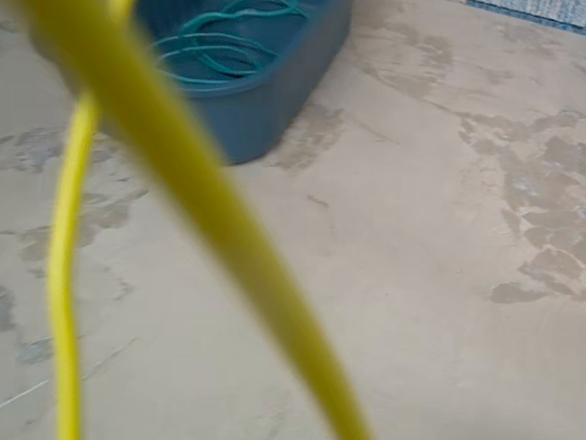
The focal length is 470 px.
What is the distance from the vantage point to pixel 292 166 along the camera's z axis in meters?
0.335

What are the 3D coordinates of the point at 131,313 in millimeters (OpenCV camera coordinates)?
(-81, 46, 271)

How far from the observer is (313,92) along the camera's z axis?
384 mm

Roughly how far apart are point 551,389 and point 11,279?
290 mm

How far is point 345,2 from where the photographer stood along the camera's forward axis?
37.8 cm

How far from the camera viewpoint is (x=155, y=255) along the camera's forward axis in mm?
294

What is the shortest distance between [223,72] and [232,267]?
372mm

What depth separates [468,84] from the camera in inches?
15.36

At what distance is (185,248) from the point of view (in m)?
0.296

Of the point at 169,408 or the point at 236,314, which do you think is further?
the point at 236,314

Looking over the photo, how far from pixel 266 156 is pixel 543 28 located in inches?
12.69

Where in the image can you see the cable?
(190,167)

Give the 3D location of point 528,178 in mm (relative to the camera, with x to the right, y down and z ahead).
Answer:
(168, -28, 313)

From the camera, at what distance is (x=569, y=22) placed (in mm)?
475

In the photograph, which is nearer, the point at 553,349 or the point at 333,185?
the point at 553,349

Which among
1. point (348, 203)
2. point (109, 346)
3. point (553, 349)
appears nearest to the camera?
point (553, 349)

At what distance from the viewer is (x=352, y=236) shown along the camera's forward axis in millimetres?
291

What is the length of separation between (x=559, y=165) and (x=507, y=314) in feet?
0.451
